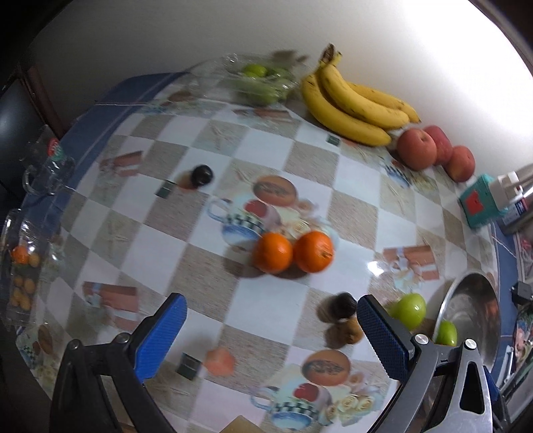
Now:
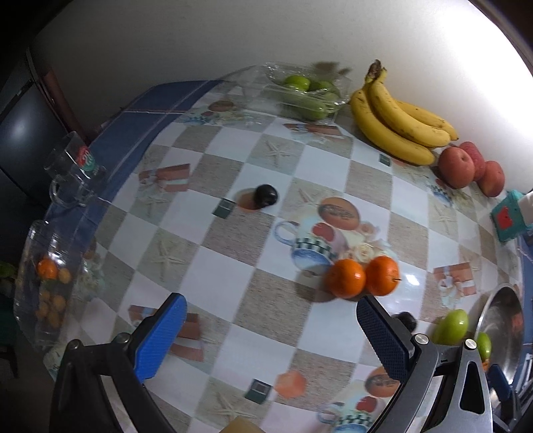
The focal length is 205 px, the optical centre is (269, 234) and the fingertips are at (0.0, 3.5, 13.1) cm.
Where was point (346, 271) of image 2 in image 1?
[269, 244]
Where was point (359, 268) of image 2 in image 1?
[285, 242]
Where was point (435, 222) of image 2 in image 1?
[388, 202]
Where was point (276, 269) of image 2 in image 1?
[206, 244]
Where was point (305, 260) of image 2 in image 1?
[234, 235]
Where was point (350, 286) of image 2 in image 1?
[274, 261]
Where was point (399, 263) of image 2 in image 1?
[338, 241]
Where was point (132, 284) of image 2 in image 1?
[86, 262]
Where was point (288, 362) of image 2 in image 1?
[216, 338]
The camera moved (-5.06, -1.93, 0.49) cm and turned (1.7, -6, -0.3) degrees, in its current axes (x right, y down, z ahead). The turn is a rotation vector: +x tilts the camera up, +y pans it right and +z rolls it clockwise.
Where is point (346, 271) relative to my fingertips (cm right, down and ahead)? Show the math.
Same point in image 1: (269, 244)
Lens distortion: too large to triangulate
Depth ≈ 17.0 cm
Right of the camera ≈ 6.8 cm
Down from the camera ≈ 3.3 cm
Offset = (right, down, depth) − fingertips = (6.8, 3.3, 17.0) − (0.0, 3.5, 13.1) = (6.8, -0.2, 3.9) cm
Would the fingertips close on that exact spot? no
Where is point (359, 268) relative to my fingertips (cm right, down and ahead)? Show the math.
Same point in image 1: (285, 242)
Lens distortion: too large to triangulate
Depth ≈ 17.2 cm
Right of the camera ≈ 8.1 cm
Down from the camera ≈ 3.1 cm
Offset = (right, down, depth) − fingertips = (8.1, 3.1, 17.2) − (0.0, 3.5, 13.1) = (8.1, -0.4, 4.1) cm
Would the fingertips close on that exact spot? no
